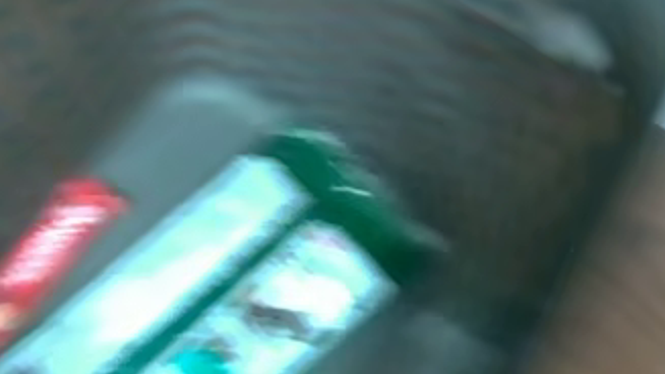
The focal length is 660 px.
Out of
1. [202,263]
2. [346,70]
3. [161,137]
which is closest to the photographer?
[346,70]

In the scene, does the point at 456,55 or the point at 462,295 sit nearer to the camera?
the point at 456,55

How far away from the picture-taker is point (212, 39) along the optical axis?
457mm

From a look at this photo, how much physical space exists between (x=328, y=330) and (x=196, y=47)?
0.215 metres

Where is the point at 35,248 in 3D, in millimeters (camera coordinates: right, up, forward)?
(-195, -41, 428)

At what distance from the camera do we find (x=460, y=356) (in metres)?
0.424

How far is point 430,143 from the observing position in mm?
413

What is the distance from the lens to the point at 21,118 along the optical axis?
0.376 metres

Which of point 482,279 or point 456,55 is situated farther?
point 482,279

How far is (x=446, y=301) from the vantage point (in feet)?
1.435

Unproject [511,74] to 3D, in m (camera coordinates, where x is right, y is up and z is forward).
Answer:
(0.087, 0.055, 0.328)

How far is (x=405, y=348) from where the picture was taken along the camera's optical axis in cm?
42.4

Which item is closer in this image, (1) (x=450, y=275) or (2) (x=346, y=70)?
(2) (x=346, y=70)

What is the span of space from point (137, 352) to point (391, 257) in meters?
0.176

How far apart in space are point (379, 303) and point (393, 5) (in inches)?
7.59

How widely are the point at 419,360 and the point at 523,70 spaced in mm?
199

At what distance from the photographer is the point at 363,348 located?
422 mm

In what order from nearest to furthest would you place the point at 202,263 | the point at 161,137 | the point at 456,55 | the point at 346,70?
the point at 456,55, the point at 346,70, the point at 202,263, the point at 161,137

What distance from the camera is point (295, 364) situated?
41.4 centimetres

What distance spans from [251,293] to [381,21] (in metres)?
0.189

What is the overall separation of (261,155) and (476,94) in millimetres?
172

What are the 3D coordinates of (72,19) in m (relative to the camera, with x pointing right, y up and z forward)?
(-0.147, 0.094, 0.374)

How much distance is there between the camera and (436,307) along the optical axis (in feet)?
1.430
